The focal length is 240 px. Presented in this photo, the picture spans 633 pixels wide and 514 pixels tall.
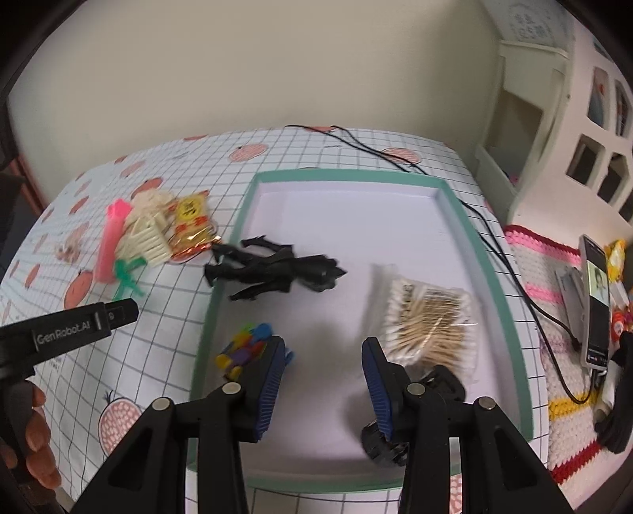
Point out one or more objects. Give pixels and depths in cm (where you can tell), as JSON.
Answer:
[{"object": "phone", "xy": [595, 304]}, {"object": "black cable", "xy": [514, 276]}, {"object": "green-rimmed tray", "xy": [495, 284], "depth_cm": 17.1}, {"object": "bright block toy", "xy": [245, 350], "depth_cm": 13.4}, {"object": "black toy car", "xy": [395, 442]}]

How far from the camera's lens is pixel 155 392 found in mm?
148

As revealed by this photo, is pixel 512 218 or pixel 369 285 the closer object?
pixel 369 285

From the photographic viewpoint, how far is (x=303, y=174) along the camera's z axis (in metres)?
0.265

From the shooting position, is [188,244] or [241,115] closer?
[188,244]

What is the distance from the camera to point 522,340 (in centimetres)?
16.6

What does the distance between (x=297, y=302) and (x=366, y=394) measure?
89 mm

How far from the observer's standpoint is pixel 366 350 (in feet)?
0.342

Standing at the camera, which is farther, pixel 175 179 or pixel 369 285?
pixel 175 179

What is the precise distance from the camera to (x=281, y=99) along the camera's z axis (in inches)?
16.46

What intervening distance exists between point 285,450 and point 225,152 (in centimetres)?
45.0

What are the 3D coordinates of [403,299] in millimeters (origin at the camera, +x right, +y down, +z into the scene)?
(58, 15, 164)

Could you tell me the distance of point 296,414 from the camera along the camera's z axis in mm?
144

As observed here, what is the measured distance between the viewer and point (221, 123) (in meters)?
0.467

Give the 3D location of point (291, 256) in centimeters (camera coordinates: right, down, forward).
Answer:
(-2.2, -1.7, 18.3)

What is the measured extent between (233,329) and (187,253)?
98 mm

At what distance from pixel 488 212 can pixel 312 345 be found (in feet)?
0.956

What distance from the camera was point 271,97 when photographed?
415mm
